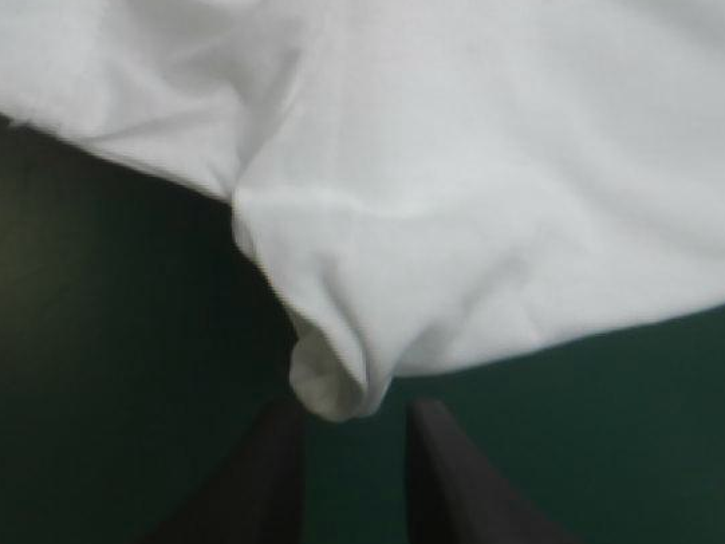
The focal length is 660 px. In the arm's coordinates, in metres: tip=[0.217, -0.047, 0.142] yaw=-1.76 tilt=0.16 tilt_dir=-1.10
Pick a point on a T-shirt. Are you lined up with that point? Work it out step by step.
T-shirt: at (331, 375)
Spot straight below the gripper: (336, 355)
Error right in the image ~ 0.000 m
Error up in the image ~ -0.008 m
Image right, in the arm's axes = (cos(yaw), sin(yaw)) = (cos(-1.76), sin(-1.76)) = (-0.188, -0.982)
Image up, in the arm's axes = (-sin(yaw), cos(yaw)) = (0.982, -0.188)
Move = error right * image right + error up * image up = 0.000 * (-0.188, -0.982) + (-0.008) * (0.982, -0.188) = (-0.008, 0.002) m
Goal = tip + move = (0.217, -0.047) + (-0.008, 0.002) = (0.209, -0.045) m
Length of the move = sqrt((-0.008)**2 + 0.002**2) = 0.008 m
Lined up (within 0.02 m)? 0.008 < 0.02, so yes
